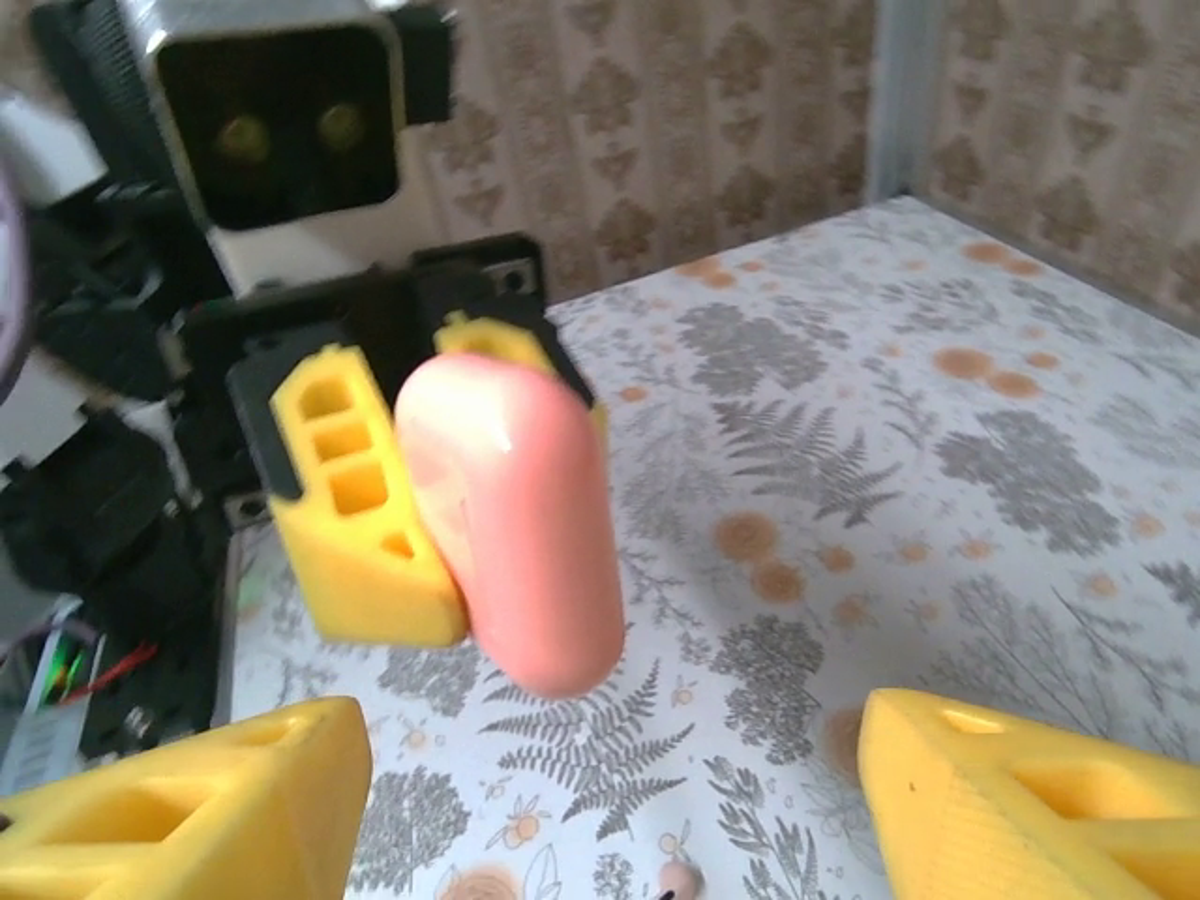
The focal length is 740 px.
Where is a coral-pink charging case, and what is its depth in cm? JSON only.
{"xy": [501, 449], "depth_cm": 10.1}
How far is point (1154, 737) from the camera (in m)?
0.33
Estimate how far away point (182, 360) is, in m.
0.16
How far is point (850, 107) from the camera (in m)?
0.79
